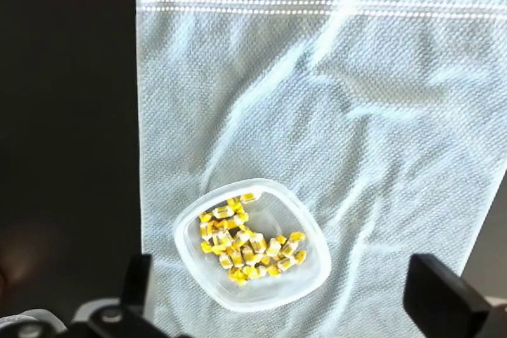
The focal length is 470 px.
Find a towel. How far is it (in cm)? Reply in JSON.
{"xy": [358, 100], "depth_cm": 48.9}
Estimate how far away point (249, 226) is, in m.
0.604
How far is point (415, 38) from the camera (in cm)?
45.2
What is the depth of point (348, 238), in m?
0.580
